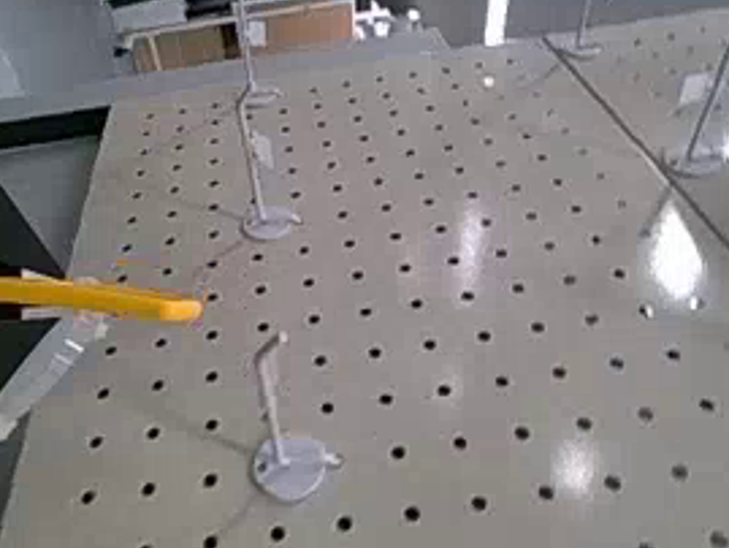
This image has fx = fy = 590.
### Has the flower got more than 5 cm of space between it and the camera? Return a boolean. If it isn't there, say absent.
absent

### Guess how far the slim yellow handle is from the lens. Use cm. If it isn't there, say absent.
10.3 cm

### How far back from the lens is point <670, 416> (cm)?
27.9 cm

